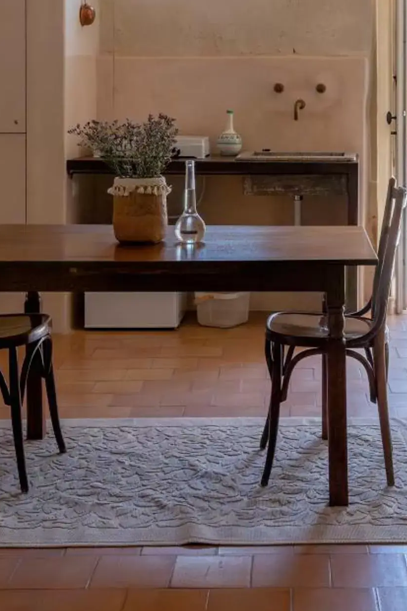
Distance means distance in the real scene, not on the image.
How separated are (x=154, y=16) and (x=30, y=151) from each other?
1265mm

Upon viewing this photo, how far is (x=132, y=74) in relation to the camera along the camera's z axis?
6.50m

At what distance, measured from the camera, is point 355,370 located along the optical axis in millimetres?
5271

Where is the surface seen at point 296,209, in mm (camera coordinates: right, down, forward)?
(545, -564, 6228)

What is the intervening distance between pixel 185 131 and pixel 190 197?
108 inches

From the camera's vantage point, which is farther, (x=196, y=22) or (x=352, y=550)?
(x=196, y=22)

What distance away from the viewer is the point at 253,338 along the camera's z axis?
6007 mm

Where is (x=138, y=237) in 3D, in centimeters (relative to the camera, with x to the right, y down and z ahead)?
(-23, -25, 383)

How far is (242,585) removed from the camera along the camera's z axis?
10.3ft

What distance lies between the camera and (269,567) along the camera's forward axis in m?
3.23

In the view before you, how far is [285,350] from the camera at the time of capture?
4989 millimetres

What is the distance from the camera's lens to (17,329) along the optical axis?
12.7 feet

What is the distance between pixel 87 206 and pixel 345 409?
3139 mm

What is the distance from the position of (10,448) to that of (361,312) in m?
1.44

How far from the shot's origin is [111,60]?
6.49 metres

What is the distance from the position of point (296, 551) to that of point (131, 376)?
209cm

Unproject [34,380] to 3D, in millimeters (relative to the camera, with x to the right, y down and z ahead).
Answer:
(-650, 277, 4267)

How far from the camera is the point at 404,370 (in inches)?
207

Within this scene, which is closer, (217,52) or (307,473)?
(307,473)

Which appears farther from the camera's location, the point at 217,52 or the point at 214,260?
the point at 217,52

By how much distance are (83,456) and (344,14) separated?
11.4 feet
